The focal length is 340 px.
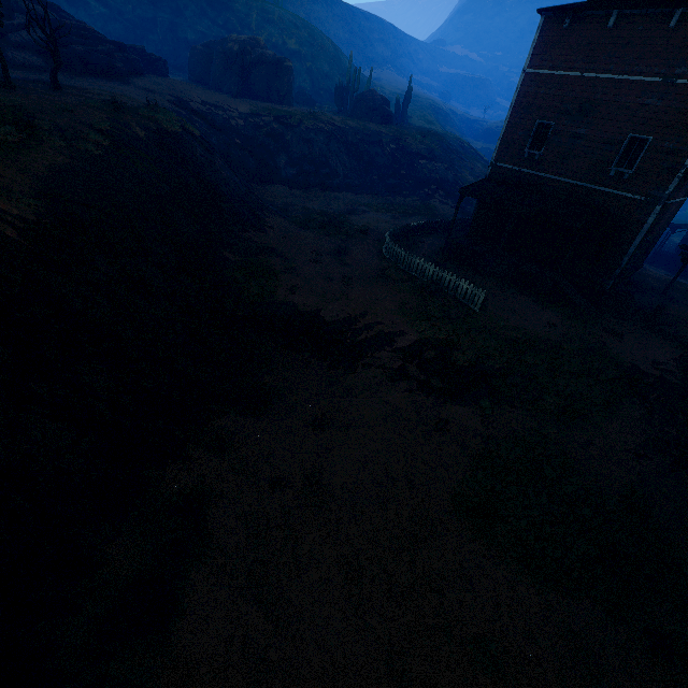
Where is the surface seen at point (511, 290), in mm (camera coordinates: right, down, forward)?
(8428, -2683, 17344)

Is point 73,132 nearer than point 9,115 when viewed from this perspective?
No

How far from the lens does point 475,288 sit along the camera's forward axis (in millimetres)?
15531

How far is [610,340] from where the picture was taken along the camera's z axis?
1470cm

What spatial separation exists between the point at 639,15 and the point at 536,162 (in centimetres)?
566

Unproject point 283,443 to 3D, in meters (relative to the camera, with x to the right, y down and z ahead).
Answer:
(-1.86, 3.04, 10.53)

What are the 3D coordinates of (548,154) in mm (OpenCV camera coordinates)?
(10018, -9282, 16828)

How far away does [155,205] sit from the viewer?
12.8 meters

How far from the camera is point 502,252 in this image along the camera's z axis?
63.1ft

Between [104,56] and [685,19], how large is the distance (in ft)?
107

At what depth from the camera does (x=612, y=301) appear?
17953mm

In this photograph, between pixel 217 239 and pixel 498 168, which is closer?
pixel 217 239

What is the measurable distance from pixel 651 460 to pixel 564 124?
1487 centimetres

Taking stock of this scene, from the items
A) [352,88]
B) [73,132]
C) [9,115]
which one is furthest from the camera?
[352,88]

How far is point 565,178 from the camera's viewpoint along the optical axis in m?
16.6

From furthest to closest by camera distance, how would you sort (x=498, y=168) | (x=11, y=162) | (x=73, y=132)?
(x=498, y=168), (x=73, y=132), (x=11, y=162)

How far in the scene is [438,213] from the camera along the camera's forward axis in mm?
30938

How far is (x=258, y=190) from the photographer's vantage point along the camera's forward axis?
87.5ft

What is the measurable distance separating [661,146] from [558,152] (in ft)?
12.6

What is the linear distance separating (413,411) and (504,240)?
11153 mm

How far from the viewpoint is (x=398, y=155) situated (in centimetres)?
3475

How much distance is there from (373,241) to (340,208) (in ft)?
24.8

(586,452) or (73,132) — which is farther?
(73,132)
